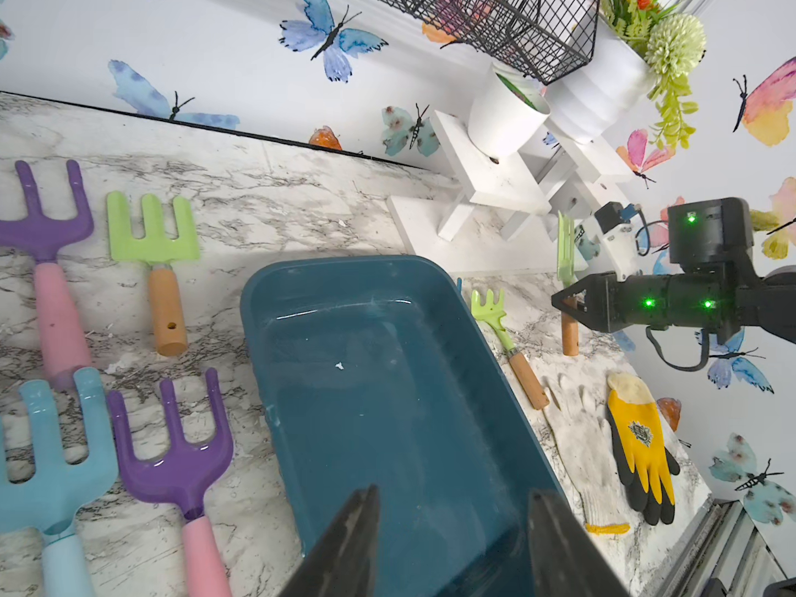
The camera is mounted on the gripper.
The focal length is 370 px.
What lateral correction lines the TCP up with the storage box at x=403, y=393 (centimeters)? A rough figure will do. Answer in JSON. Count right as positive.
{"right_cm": -6}
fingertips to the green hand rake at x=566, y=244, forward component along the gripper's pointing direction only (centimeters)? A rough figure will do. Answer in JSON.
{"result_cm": 37}
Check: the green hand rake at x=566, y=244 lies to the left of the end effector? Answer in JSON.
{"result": false}
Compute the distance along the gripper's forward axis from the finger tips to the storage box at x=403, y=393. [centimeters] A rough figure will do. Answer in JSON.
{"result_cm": 27}
